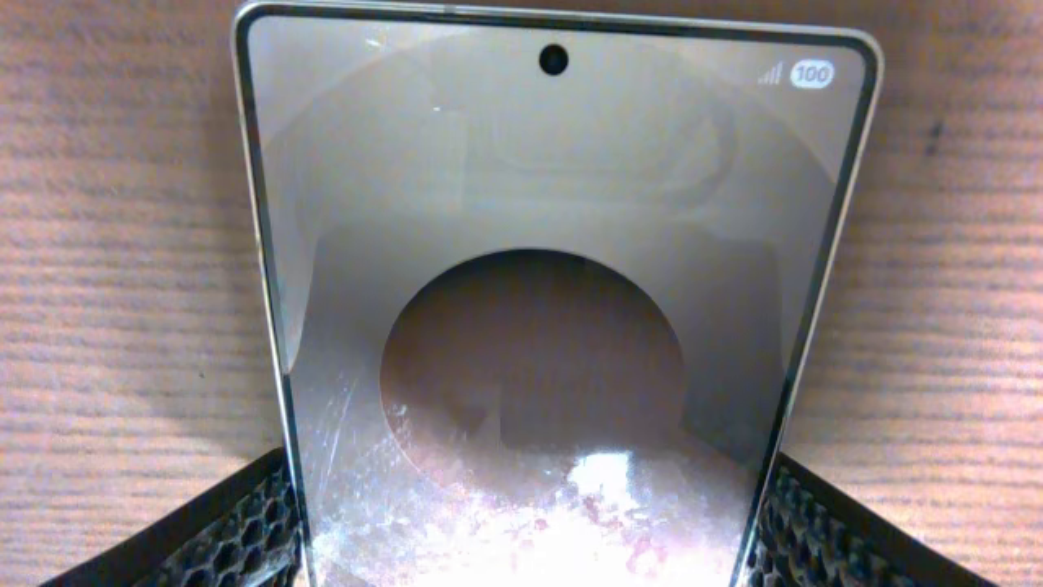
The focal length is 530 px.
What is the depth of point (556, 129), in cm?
6.9
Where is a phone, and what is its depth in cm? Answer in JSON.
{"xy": [551, 180], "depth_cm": 7.1}
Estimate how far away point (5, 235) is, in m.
0.08
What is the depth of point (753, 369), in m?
0.08
